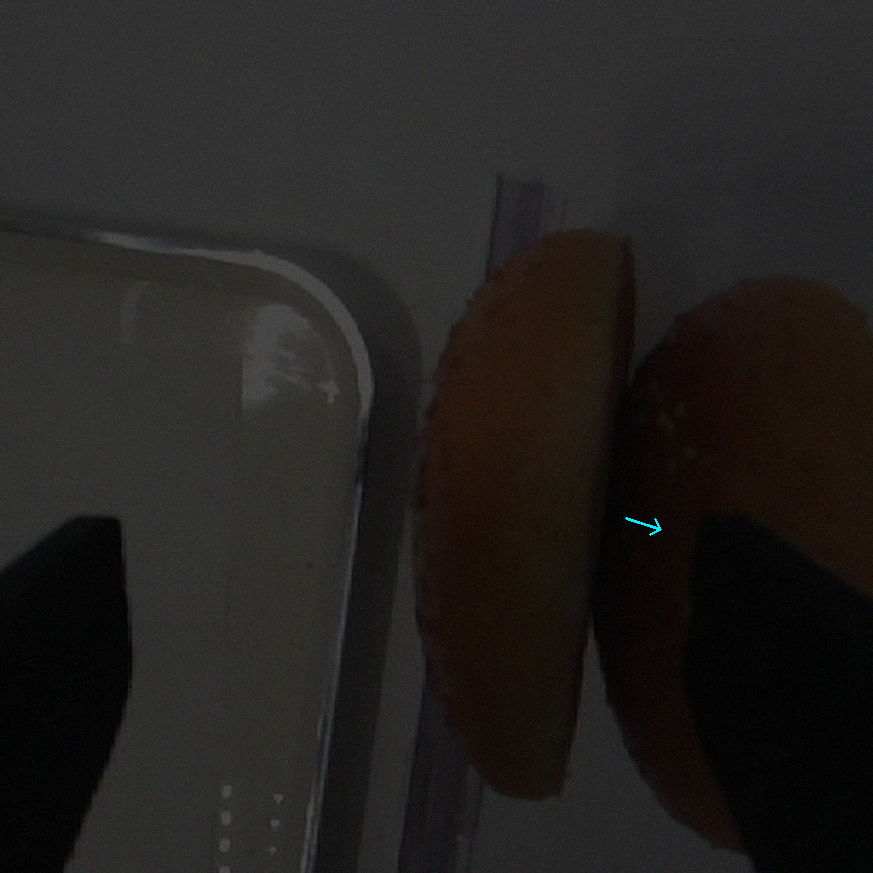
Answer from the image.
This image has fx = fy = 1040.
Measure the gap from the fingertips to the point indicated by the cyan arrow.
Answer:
0.052 metres.
